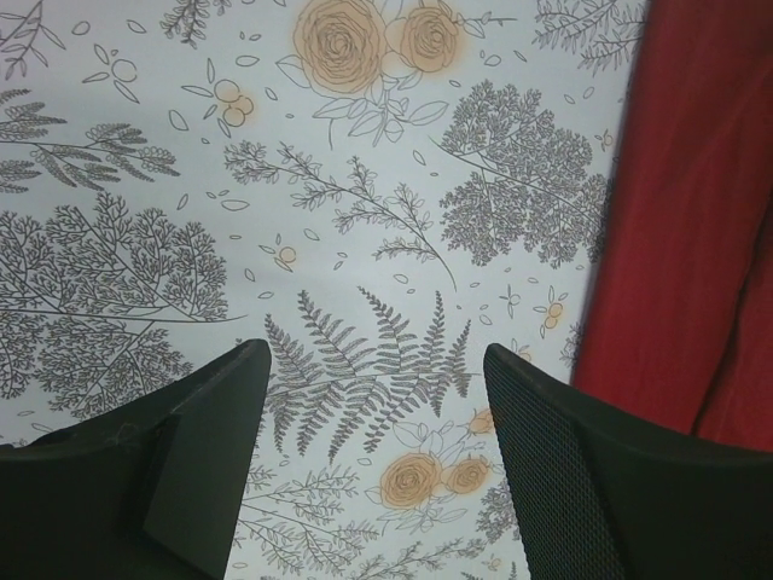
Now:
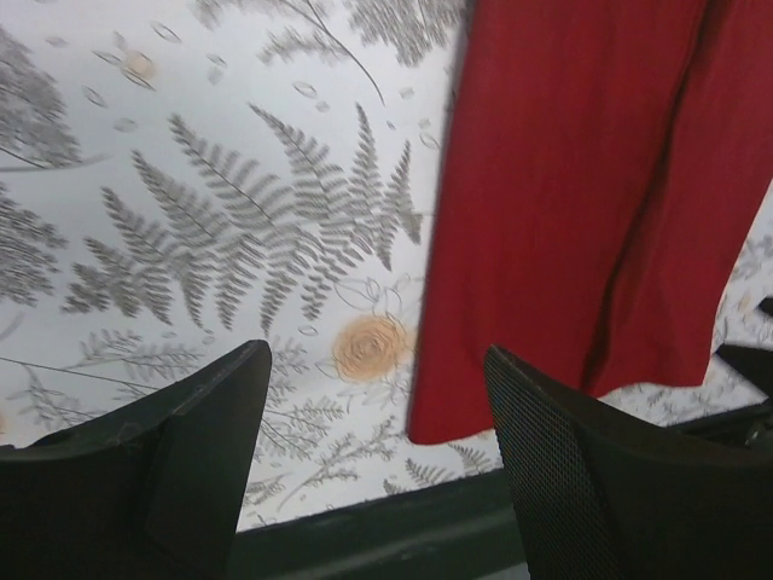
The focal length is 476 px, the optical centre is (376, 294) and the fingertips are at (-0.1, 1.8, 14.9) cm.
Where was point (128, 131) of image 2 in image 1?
[266, 299]
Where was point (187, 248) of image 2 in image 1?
[286, 388]
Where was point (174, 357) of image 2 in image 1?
[253, 475]
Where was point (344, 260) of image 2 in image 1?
[405, 406]
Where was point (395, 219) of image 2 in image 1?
[449, 376]
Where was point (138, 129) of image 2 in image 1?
[273, 299]
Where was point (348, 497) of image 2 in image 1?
out of view
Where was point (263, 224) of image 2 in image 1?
[349, 374]
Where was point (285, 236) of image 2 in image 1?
[363, 384]
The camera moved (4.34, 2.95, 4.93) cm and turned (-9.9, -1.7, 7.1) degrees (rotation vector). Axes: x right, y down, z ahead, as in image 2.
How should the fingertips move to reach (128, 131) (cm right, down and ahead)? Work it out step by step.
Same point in image 1: (266, 299)
Lens distortion: small
With the camera's turn undone = (266, 299) rotated by (9.9, 1.7, -7.1) degrees = (276, 229)
Disparity in x = 276 - 128 = 148 px
Pixels from centre = 276 - 376 = -100 px
Depth = (focal length * move right - pixels from centre * move ahead) / disparity = (476 * 4.34 - (-100) * 4.93) / 148 = (2065.84 - (-493)) / 148 = 2558.84 / 148 = 17.3 cm
Right of the camera ≈ -9.2 cm
Down from the camera ≈ -6.0 cm
From the fingertips = (right, down, depth) - fingertips = (-9.2, -6.0, 17.3) - (-0.1, 1.8, 14.9) = (-9.1, -7.8, 2.4) cm
Between the fingers? no
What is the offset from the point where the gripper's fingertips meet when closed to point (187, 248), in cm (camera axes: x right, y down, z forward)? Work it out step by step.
Same point in image 1: (286, 388)
Lens distortion: small
With the camera's turn undone = (286, 388) rotated by (9.9, 1.7, -7.1) degrees = (309, 314)
Disparity in x = 309 - 187 = 122 px
Pixels from centre = 309 - 376 = -67 px
Depth = (focal length * move right - pixels from centre * move ahead) / disparity = (476 * 4.34 - (-67) * 4.93) / 122 = (2065.84 - (-330.31)) / 122 = 2396.15 / 122 = 19.6 cm
Right of the camera = (x - centre x) * depth / focal length = (187 - 376) * 19.6 / 476 = -7.8 cm
Down from the camera = (y - centre y) * depth / focal length = (248 - 294) * 19.6 / 476 = -1.9 cm
From the fingertips = (right, down, depth) - fingertips = (-7.8, -1.9, 19.6) - (-0.1, 1.8, 14.9) = (-7.7, -3.7, 4.7) cm
Between the fingers? no
